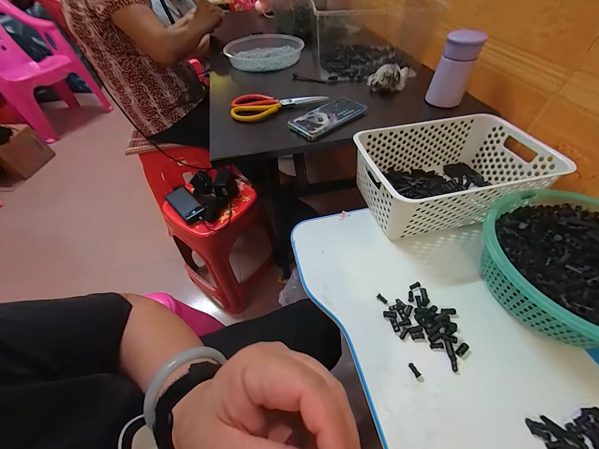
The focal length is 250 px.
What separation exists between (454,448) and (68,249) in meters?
2.421

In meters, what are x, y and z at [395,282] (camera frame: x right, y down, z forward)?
(0.151, 0.091, 0.395)

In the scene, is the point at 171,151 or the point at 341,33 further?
the point at 171,151

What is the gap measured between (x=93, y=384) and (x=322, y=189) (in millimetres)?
656

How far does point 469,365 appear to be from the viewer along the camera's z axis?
0.322 m

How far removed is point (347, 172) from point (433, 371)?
51.9 cm

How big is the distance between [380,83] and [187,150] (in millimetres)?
771

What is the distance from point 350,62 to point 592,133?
589mm

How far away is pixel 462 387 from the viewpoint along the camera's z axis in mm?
306

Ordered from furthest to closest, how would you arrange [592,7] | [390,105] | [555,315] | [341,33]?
1. [341,33]
2. [390,105]
3. [592,7]
4. [555,315]

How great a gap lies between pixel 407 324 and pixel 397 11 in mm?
1034

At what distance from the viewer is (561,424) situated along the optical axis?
28.0cm

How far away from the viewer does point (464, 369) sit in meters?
0.318

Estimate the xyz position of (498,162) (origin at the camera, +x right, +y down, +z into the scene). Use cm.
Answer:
(41.2, -12.8, 52.1)

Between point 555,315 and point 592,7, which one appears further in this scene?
point 592,7

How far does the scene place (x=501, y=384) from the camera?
308 mm

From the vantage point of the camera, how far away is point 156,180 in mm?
1338

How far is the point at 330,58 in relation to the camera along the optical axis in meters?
0.734

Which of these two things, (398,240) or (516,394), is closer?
(516,394)

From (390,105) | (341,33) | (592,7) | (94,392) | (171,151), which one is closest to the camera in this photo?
(94,392)

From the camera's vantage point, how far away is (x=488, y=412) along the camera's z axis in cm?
29.0

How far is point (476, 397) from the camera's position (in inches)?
11.80

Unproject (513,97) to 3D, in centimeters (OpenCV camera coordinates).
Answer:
(44.7, -26.5, 52.7)
